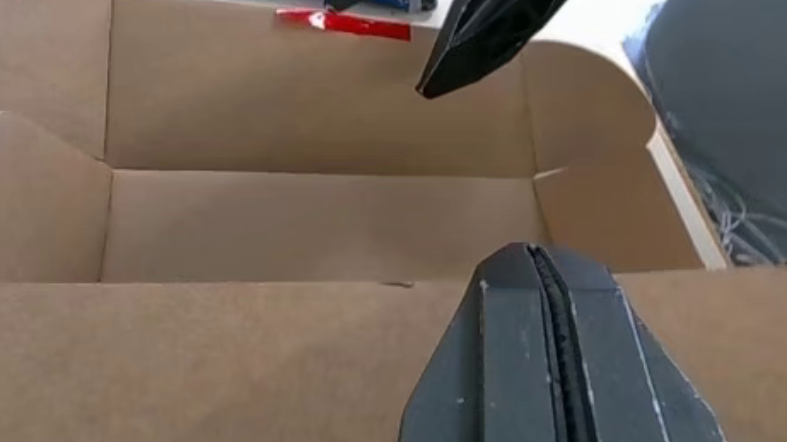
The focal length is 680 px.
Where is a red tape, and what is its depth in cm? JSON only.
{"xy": [345, 23], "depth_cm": 23.6}
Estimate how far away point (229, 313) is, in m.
0.099
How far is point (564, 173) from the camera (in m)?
0.284
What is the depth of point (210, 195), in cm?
24.5
